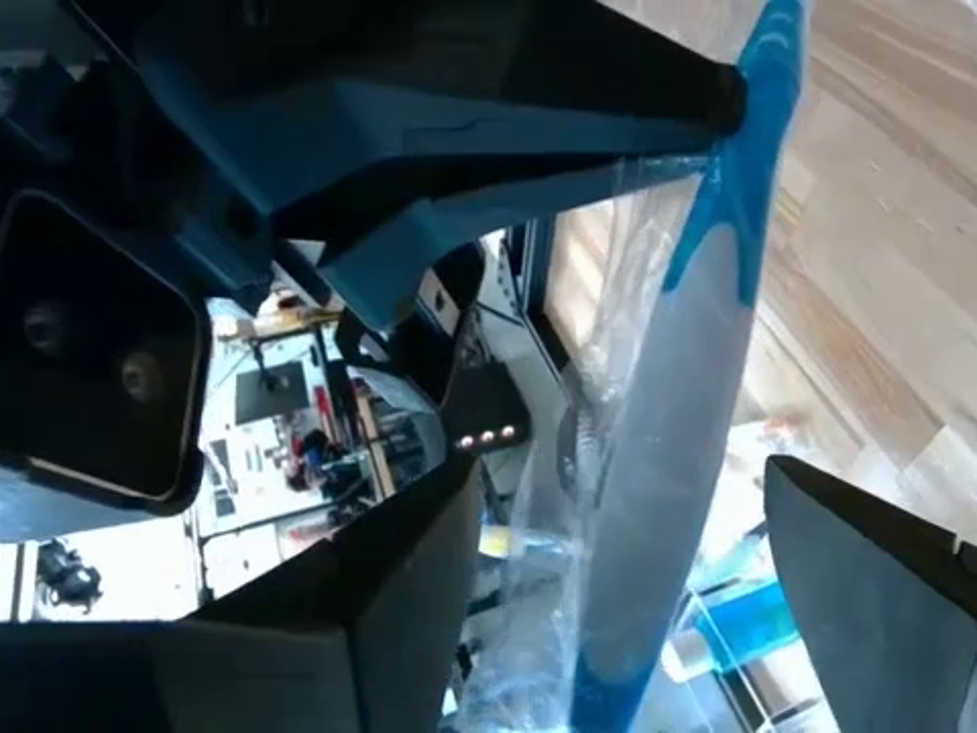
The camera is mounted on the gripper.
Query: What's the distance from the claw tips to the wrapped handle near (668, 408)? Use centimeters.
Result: approx. 2.0 centimeters
